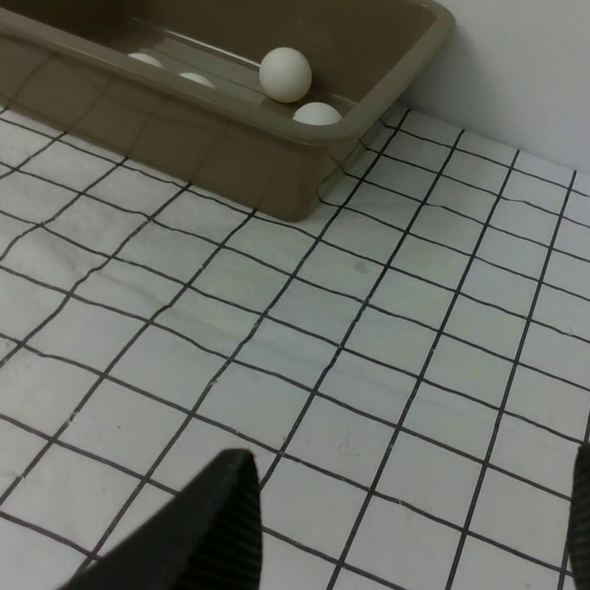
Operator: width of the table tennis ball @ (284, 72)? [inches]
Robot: 1.6in.
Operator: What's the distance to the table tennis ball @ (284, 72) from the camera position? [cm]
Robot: 56.4cm.
